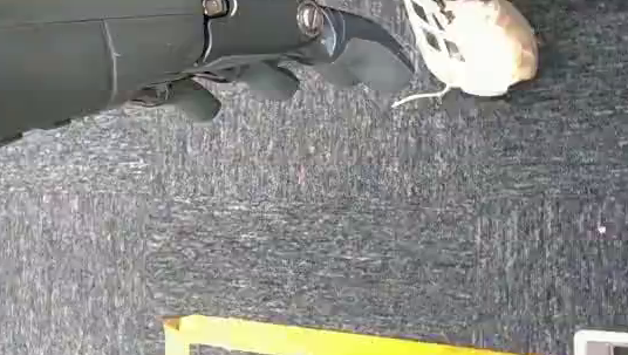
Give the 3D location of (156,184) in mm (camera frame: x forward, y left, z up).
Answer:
(810, 258, -11)

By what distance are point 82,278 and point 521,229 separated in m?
0.705

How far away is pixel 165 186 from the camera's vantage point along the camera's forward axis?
2.637 ft

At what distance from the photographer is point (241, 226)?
750 millimetres

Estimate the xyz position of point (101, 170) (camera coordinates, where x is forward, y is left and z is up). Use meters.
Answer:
(0.854, 0.370, 0.013)

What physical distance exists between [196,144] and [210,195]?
83mm

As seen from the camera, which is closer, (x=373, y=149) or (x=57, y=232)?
(x=373, y=149)

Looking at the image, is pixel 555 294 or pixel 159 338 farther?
pixel 159 338

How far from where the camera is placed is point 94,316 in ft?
2.770

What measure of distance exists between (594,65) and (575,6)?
0.071m

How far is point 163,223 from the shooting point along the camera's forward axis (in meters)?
0.801

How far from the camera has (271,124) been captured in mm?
742

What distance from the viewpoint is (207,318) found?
0.761m

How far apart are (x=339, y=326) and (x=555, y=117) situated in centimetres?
36.7

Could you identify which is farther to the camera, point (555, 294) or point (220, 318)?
point (220, 318)

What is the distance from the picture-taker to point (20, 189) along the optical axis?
924 mm

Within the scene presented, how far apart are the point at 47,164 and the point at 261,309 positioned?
501mm

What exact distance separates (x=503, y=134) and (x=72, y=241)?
2.361 feet

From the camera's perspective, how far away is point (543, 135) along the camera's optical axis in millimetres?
617

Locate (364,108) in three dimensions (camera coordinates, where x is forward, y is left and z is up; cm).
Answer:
(69.4, -6.5, 9.1)

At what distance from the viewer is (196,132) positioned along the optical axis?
788 millimetres
